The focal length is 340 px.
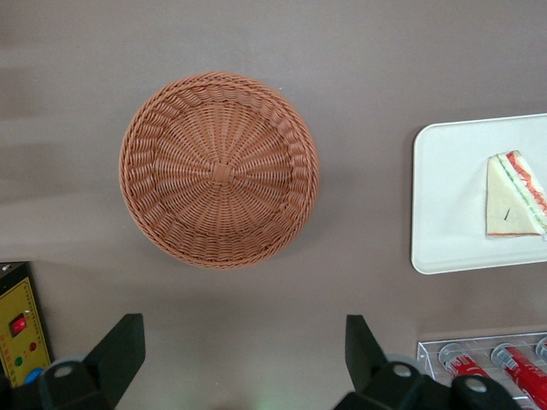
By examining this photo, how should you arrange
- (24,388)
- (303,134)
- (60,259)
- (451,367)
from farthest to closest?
(451,367) > (60,259) > (303,134) > (24,388)

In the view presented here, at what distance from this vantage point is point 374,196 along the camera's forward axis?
1.910 ft

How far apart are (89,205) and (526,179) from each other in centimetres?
70.5

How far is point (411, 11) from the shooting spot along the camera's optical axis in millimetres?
511

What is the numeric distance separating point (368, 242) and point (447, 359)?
28.4cm

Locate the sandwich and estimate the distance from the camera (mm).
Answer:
[516, 195], 528 mm

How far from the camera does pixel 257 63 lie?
51.9 cm

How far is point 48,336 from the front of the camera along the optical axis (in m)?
0.620

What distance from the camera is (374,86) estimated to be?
0.536 m

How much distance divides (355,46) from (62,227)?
1.823 feet

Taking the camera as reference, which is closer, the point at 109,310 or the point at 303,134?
the point at 303,134

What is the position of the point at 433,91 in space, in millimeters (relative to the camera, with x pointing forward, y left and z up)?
(542, -254, 180)

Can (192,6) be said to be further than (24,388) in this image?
Yes

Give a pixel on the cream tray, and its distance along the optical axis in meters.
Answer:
[448,197], 0.588 meters

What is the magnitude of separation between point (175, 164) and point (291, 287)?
0.967 feet

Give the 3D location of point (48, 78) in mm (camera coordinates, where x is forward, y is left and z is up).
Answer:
(509, 336, 189)

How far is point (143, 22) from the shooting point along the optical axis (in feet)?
1.631

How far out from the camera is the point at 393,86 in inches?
21.16

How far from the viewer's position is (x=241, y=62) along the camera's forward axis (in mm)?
517

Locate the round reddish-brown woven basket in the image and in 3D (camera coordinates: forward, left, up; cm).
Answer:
(220,168), at (54.0, 8.4, 5.7)
